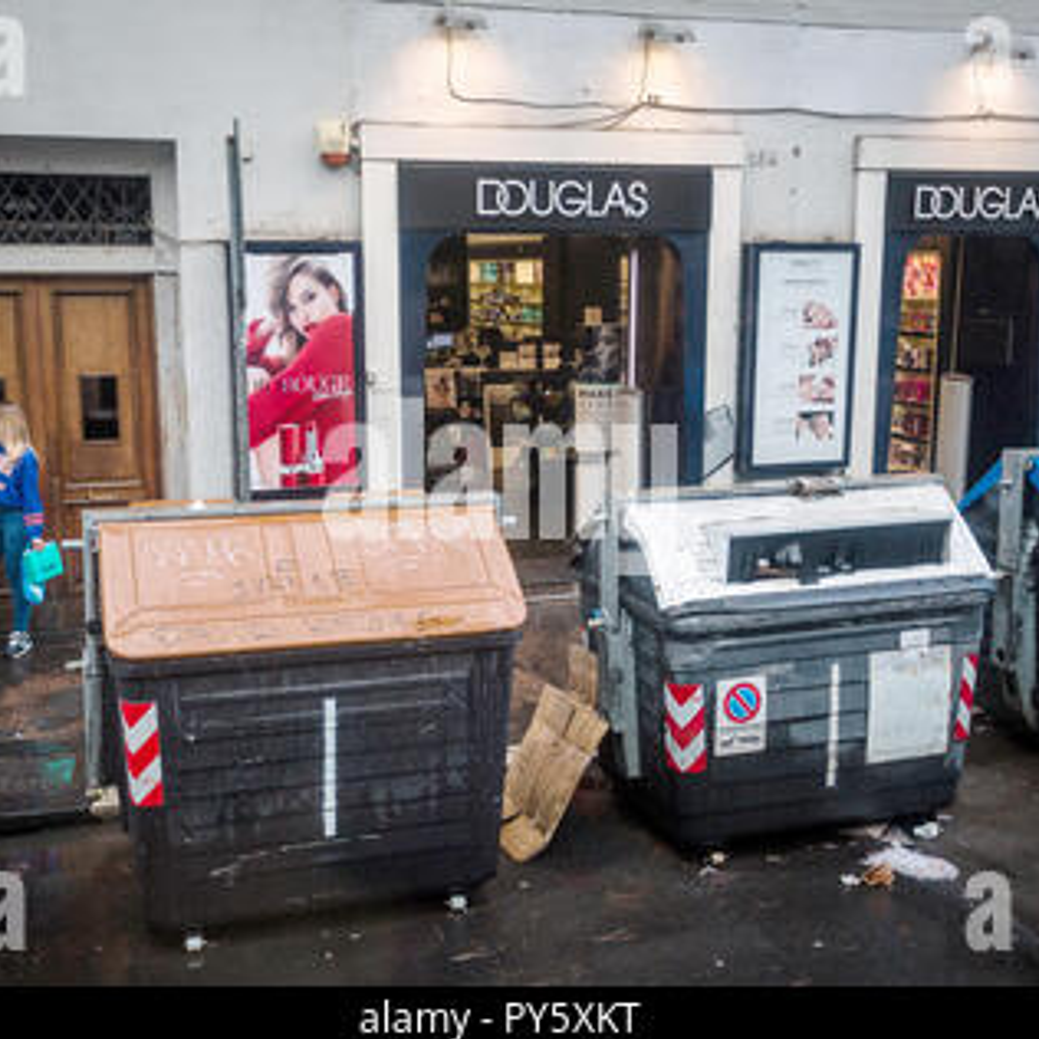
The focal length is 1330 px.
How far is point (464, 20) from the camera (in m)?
9.516
